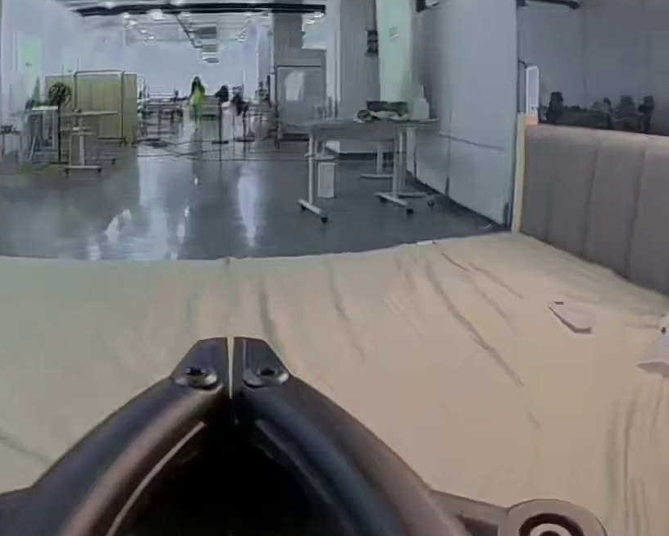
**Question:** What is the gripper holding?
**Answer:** Nothing

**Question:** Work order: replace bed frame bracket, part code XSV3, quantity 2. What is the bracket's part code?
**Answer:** XSV3

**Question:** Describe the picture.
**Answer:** A robot gripper is held over a bed with a pale cover and a padded headboard, with a large room of tables and a shiny floor beyond.

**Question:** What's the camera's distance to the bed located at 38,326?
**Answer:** Around 79 centimetres

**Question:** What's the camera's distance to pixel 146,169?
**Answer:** Around 530 centimetres

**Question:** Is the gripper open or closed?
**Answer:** The gripper is closed.

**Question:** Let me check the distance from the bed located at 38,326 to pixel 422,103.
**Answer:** Around 377 centimetres

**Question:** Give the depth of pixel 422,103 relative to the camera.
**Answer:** Around 395 centimetres

